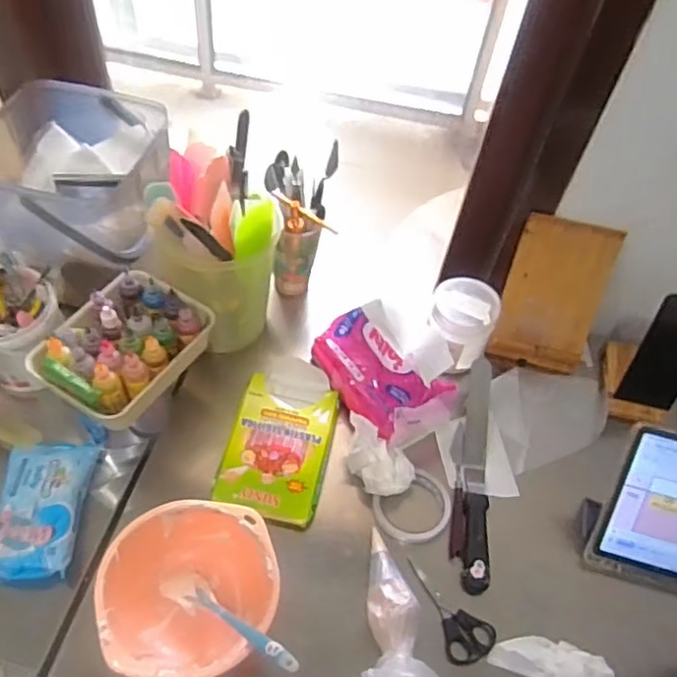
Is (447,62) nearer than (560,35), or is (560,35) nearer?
(560,35)

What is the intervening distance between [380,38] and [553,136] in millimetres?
1636

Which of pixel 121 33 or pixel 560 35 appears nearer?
pixel 560 35

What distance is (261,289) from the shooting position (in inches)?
32.67

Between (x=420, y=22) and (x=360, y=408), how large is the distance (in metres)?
1.771

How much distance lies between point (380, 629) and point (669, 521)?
350 mm

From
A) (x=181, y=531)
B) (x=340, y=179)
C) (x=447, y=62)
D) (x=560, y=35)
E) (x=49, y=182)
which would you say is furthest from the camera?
(x=340, y=179)

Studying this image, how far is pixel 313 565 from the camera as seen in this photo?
2.357 ft

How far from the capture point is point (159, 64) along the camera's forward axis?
231.3 cm

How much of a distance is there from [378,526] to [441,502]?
0.274 ft

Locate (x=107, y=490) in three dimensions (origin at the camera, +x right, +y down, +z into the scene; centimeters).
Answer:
(-31.3, 20.7, 80.3)

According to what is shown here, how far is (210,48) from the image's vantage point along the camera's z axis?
229.7cm

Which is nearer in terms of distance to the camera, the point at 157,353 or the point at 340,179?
the point at 157,353

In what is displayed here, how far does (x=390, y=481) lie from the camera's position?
0.757 metres

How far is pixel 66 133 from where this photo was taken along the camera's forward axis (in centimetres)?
89.3

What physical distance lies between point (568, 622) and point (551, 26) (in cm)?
67.1

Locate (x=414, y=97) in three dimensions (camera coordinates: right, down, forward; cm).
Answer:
(24.6, -81.2, 231.9)

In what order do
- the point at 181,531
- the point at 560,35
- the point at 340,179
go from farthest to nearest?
1. the point at 340,179
2. the point at 560,35
3. the point at 181,531

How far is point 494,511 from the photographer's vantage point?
76.2cm

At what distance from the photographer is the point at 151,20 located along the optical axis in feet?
7.289

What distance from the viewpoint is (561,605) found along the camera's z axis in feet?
2.348

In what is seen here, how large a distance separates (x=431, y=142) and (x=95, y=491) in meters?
1.934

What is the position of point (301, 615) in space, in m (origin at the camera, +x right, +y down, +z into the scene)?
(-0.046, 0.326, 0.700)
